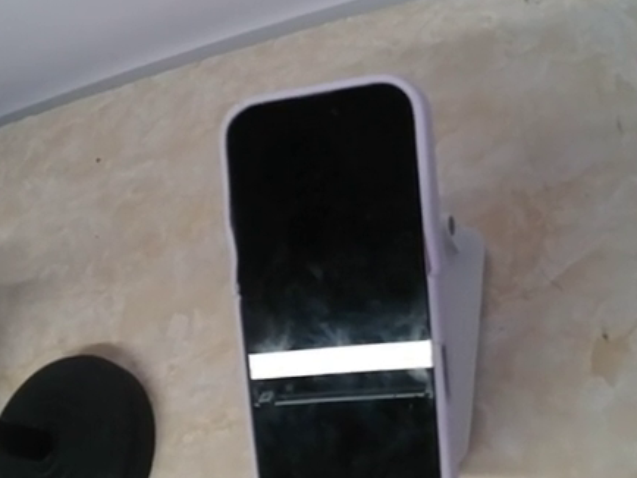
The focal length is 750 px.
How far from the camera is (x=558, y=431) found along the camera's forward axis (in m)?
0.280

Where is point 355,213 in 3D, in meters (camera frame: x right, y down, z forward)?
(0.012, -0.008, 0.241)

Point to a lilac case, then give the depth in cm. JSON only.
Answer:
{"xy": [432, 248], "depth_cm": 23.0}

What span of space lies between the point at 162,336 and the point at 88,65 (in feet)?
0.913

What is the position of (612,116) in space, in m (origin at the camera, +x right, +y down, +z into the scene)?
(0.139, -0.059, 0.340)

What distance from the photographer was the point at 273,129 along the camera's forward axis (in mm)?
253

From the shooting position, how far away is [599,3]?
37.7cm

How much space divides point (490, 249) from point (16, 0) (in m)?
0.395

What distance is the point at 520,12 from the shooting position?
399mm

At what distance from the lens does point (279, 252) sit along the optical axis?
254 mm

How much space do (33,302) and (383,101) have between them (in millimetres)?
314

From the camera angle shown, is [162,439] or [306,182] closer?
[306,182]

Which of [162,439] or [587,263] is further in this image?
[162,439]

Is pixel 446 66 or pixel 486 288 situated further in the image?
pixel 446 66

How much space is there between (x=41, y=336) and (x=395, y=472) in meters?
0.280

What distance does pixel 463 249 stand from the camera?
322 millimetres

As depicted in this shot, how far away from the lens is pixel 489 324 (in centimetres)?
31.6

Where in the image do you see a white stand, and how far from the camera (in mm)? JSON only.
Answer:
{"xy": [464, 351], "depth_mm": 295}

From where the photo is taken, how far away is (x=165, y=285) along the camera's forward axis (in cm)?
41.4
